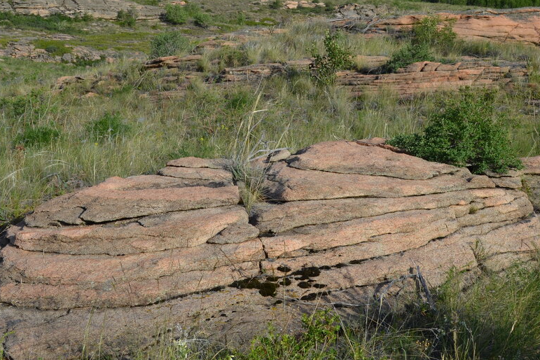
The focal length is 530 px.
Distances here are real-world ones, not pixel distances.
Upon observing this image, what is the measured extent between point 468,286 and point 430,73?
24.3 ft

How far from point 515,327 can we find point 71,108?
8331mm

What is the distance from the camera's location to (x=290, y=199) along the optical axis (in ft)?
14.2

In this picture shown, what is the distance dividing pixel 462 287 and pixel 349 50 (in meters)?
8.86

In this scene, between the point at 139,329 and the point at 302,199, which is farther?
the point at 302,199

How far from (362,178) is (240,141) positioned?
212cm

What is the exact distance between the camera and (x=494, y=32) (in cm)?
1502

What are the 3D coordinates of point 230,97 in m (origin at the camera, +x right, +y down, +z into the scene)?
(-0.73, -1.54, 9.82)

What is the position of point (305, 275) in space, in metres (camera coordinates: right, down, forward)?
(0.26, 0.68, 3.83)

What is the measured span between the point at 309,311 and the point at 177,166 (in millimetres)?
2216

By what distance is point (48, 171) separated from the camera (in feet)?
18.3

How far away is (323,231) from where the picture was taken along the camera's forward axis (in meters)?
4.06

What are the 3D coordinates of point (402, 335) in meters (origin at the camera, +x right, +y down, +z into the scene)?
(0.83, 0.96, 3.33)

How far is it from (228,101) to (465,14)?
10082 mm

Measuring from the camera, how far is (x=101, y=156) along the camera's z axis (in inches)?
230

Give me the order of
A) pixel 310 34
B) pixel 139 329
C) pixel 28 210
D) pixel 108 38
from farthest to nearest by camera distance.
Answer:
pixel 108 38
pixel 310 34
pixel 28 210
pixel 139 329

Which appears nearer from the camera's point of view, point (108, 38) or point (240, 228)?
point (240, 228)

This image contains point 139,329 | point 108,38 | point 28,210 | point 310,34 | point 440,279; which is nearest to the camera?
point 139,329

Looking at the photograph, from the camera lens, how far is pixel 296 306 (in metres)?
3.57

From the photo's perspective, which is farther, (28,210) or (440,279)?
(28,210)

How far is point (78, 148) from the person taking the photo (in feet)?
20.9

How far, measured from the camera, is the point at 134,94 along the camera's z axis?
11750 millimetres

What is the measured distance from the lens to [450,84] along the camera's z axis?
398 inches
